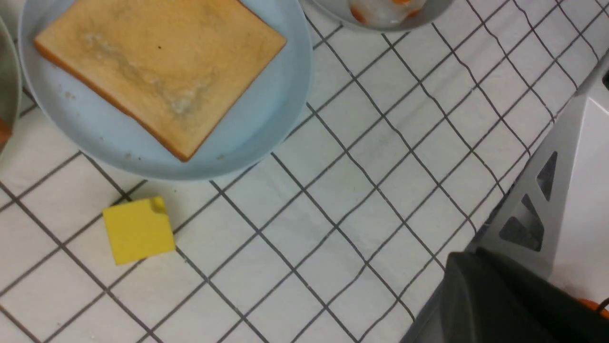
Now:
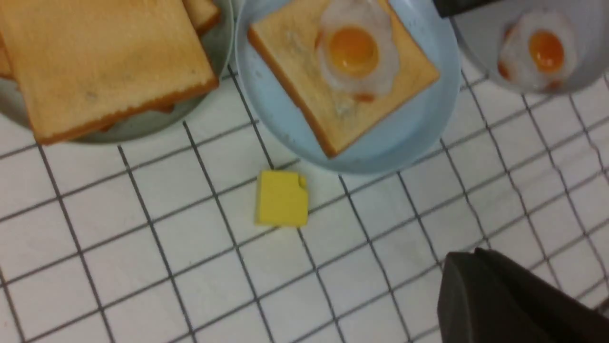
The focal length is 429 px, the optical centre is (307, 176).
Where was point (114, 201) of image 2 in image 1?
out of view
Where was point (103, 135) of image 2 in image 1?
out of view
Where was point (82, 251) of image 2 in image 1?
out of view
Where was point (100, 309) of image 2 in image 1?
out of view
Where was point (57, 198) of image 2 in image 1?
out of view
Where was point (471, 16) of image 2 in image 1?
out of view
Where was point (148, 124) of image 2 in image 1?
out of view
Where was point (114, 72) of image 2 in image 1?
out of view
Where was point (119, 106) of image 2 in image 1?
out of view
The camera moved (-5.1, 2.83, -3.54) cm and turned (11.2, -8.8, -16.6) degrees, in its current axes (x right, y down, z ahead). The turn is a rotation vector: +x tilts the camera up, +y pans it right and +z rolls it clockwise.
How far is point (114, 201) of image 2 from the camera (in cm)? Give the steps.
Same point in image 1: out of view, so can't triangulate
Depth ≈ 30.5 cm
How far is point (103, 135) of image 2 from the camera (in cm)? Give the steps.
Same point in image 1: out of view, so can't triangulate
Depth ≈ 30.1 cm
